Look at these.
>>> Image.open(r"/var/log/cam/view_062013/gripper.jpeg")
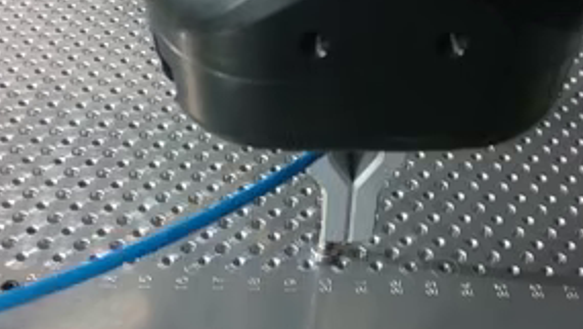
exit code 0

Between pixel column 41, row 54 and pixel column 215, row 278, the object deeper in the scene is pixel column 41, row 54.
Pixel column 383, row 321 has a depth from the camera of 0.327 meters.
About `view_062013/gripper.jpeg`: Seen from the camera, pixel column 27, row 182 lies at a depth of 0.391 meters.
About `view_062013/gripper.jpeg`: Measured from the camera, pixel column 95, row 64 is 0.491 meters away.
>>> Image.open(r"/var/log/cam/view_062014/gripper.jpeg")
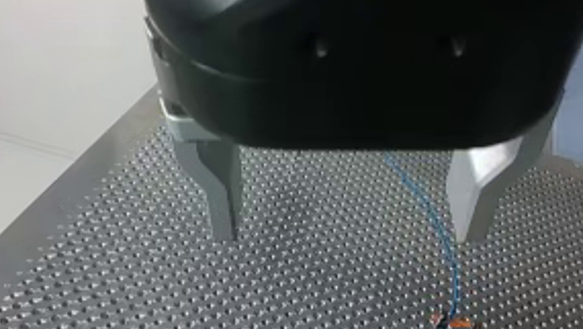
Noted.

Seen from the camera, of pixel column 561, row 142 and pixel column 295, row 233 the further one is pixel column 561, row 142.
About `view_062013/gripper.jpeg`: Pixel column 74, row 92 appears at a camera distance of 0.463 meters.
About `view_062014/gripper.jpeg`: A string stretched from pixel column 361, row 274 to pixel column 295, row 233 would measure 0.097 meters.
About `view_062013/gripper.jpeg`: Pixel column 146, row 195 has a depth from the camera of 0.389 meters.
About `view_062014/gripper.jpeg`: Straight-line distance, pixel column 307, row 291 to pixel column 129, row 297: 0.190 meters.
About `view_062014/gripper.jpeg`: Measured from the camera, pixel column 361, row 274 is 0.719 meters away.
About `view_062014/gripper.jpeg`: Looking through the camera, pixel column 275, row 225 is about 0.769 meters away.
